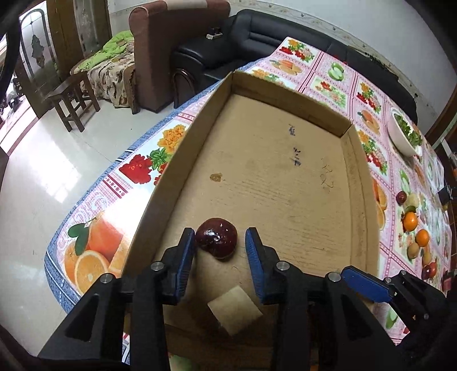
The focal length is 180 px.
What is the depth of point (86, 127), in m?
1.246
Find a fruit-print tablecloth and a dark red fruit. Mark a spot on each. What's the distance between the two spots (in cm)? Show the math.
Fruit-print tablecloth: at (94, 228), depth ≈ 12.9 cm
Dark red fruit: at (217, 241), depth ≈ 11.7 cm
Offset across the image ≈ 11.4 cm
Depth offset = 12.9 - 11.7 = 1.2 cm
Distance = √(offset across the image² + depth offset²) = √(11.4² + 1.2²) = 11.5 cm
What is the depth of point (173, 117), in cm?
21.1
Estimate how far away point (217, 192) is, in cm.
16.0
